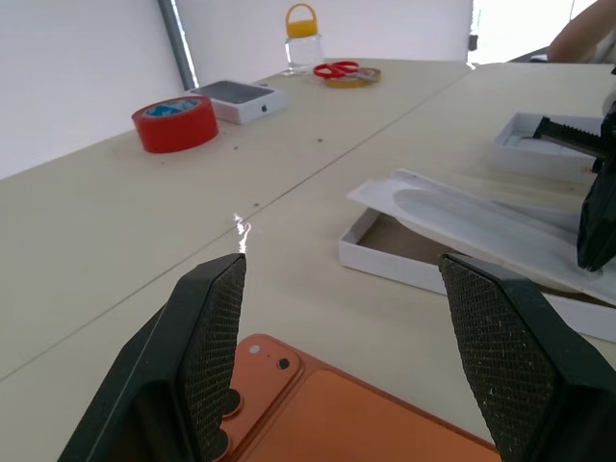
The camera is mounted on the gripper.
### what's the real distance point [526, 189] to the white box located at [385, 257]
0.162 m.

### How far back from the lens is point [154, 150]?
0.526 m.

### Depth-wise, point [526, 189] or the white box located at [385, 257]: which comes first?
The white box located at [385, 257].

